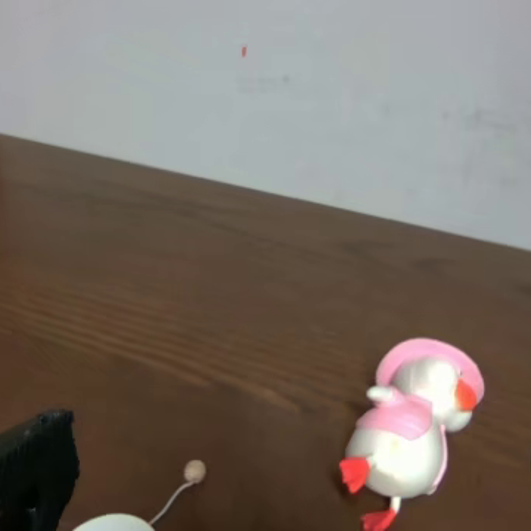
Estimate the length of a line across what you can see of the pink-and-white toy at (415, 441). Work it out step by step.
Real size ≈ 5.0 cm
Endpoints: (362, 415), (446, 456)
Apparent size = √((446 - 362)² + (456 - 415)²) = 93 px
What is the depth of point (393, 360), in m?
0.318
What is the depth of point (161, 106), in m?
0.608
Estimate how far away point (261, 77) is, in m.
0.567
